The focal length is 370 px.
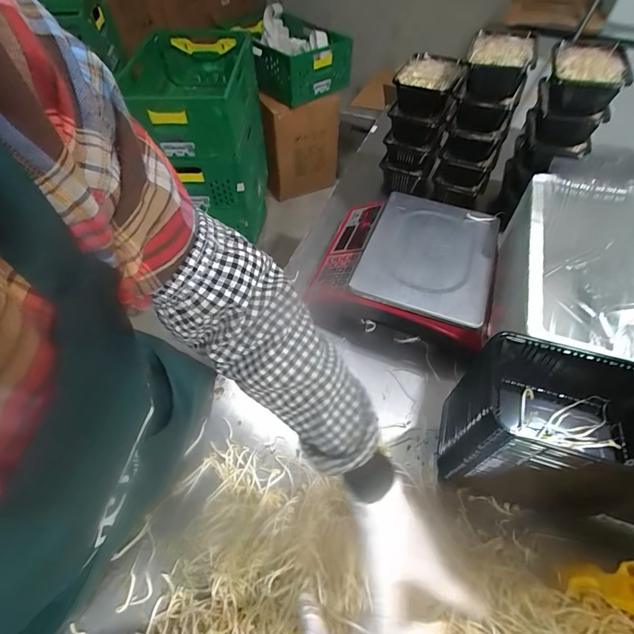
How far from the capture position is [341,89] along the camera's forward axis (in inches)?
76.63

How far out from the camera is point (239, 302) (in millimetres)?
289

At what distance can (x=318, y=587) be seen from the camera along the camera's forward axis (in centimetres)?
40.2

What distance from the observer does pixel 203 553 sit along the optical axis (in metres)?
0.466

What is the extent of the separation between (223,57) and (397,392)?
1.674 meters

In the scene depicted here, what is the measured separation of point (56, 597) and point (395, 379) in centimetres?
50.7

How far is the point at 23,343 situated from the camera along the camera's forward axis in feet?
0.574

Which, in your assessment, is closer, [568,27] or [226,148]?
[226,148]

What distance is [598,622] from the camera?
37.6 centimetres

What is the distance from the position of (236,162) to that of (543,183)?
1046 mm

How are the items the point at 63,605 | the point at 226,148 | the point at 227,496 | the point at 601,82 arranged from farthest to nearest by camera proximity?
the point at 226,148
the point at 601,82
the point at 227,496
the point at 63,605

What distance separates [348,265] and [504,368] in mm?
335

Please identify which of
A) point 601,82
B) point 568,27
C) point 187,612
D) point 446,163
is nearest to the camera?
point 187,612

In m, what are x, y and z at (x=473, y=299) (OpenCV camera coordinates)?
(0.255, -0.029, 0.599)

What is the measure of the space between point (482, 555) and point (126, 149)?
57.2cm

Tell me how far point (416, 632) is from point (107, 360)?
37.3 centimetres

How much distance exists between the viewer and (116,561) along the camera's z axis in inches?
18.44

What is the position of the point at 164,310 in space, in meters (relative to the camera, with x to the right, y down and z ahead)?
(-0.121, -0.005, 0.294)

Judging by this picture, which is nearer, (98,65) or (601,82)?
(98,65)

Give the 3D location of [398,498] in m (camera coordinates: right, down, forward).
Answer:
(0.078, 0.172, 0.350)

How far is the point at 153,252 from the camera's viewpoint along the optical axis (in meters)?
0.246

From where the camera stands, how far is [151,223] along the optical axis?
9.16 inches

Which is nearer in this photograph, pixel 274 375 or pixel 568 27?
pixel 274 375
